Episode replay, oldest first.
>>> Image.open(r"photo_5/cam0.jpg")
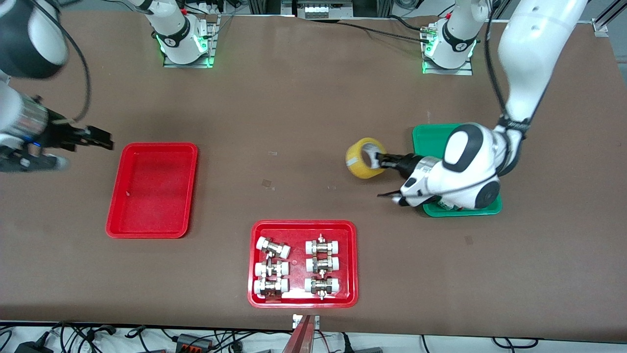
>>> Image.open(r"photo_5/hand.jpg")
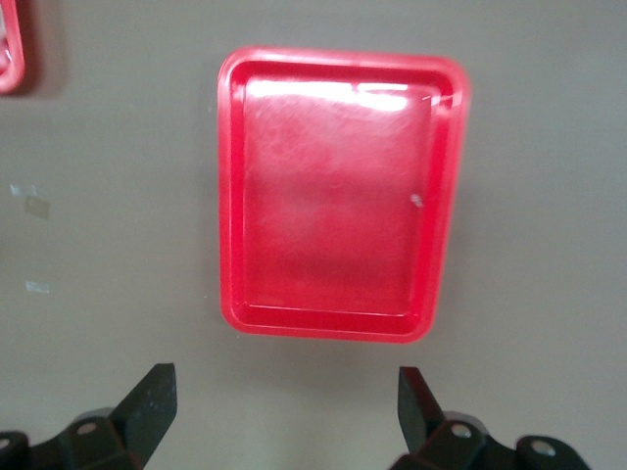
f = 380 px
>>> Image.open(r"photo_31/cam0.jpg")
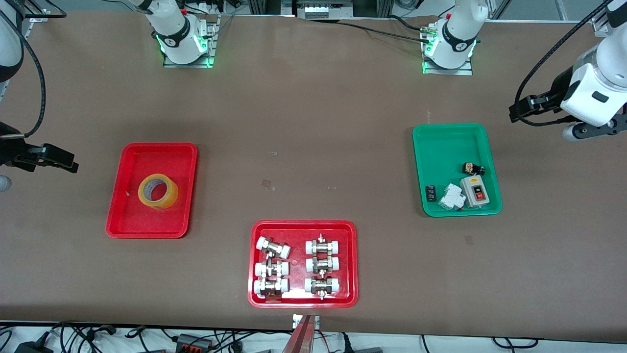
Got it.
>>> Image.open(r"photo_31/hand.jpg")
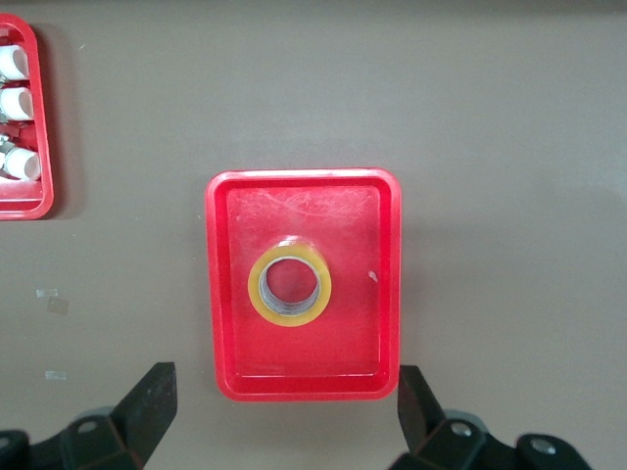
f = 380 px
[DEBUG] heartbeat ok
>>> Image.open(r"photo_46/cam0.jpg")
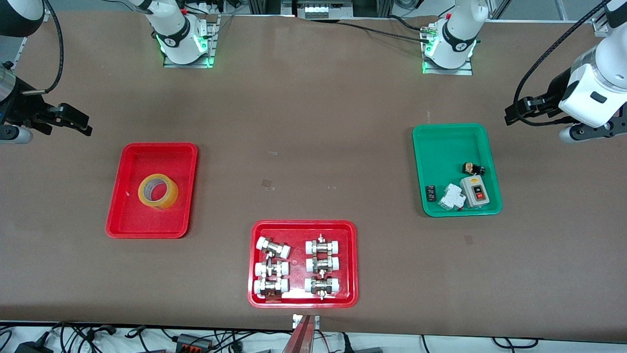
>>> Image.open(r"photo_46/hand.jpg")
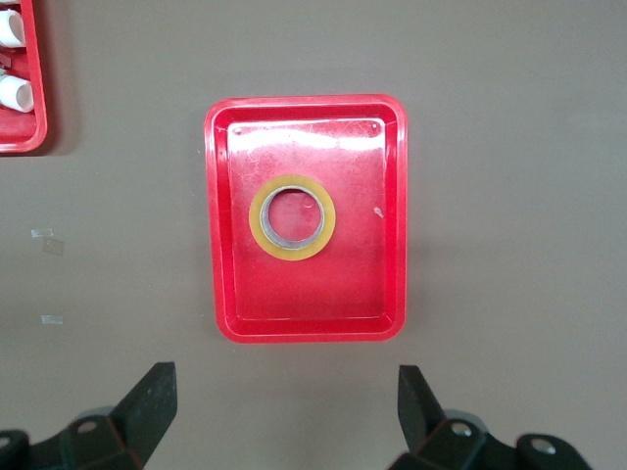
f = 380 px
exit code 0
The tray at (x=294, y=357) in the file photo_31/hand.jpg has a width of 263 millimetres.
